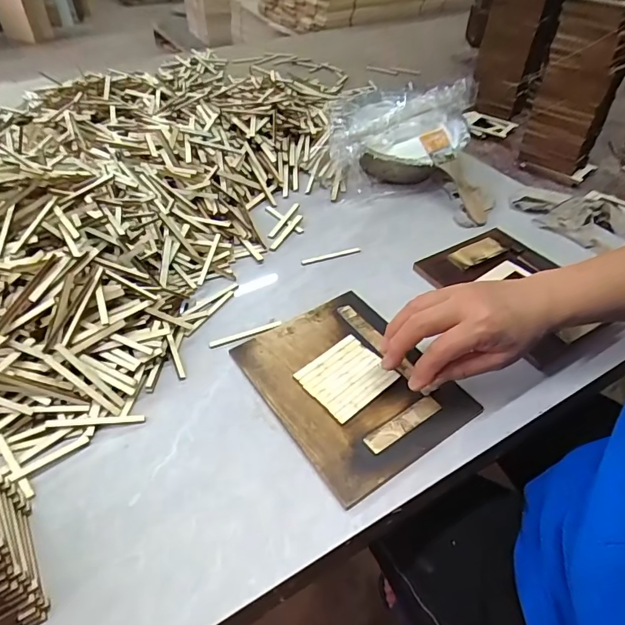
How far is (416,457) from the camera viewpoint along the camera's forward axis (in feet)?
1.291

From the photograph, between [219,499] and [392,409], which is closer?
[219,499]

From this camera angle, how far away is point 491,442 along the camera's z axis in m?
0.406

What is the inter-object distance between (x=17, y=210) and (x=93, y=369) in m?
0.195

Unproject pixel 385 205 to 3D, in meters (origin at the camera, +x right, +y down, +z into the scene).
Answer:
(0.107, -0.158, 0.683)

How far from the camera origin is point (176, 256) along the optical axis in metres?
0.560

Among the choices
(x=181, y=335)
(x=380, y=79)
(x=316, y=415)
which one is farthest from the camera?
(x=380, y=79)

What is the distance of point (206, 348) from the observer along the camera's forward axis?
482 mm

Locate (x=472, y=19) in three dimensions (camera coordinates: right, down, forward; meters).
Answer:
(0.432, -0.793, 1.246)

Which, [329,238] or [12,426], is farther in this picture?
[329,238]

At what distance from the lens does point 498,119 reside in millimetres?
934

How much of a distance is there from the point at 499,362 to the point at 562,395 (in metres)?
0.108

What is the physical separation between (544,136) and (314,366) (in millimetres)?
592

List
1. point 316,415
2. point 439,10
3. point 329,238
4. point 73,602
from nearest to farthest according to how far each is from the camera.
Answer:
point 73,602
point 316,415
point 329,238
point 439,10

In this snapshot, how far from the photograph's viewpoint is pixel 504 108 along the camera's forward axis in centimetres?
92.8

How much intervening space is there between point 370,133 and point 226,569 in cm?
59.0

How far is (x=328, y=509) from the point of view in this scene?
36.5 centimetres

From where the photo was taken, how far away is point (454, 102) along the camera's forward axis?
75.3 cm

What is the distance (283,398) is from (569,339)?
0.979 ft

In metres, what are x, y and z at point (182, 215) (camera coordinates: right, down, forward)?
(-0.166, -0.124, 0.591)

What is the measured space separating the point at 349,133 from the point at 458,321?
1.300ft

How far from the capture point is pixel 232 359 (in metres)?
0.468

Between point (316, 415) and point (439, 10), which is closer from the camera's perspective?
point (316, 415)
